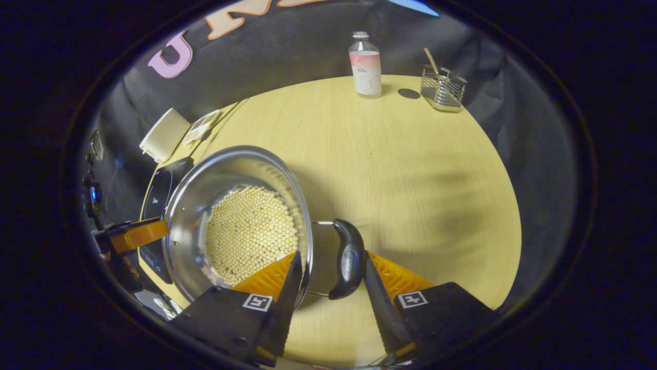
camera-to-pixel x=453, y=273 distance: 5.5 inches
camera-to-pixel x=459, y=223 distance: 6.6 inches
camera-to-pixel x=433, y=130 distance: 9.6 inches
